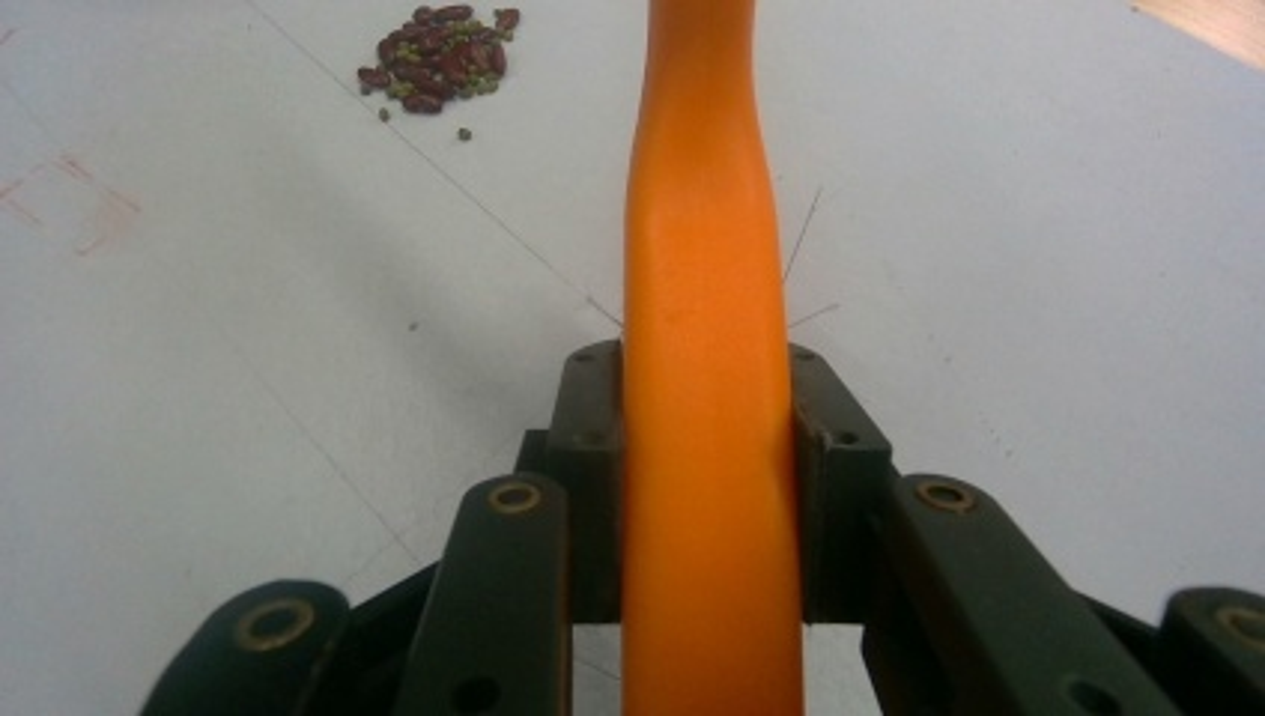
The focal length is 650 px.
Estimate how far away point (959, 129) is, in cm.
26.4
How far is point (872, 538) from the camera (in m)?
0.076
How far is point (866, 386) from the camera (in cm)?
21.2
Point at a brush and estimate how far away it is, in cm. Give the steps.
Location: (702, 225)
Edge pixels: (623, 360), (790, 356)
Apparent span = √((790 − 623)² + (360 − 356)²) = 167 px
Actual span ≈ 2.3 cm
Distance from the camera = focal length × actual span / apparent span = 650 × 2.3 / 167 = 9.0 cm
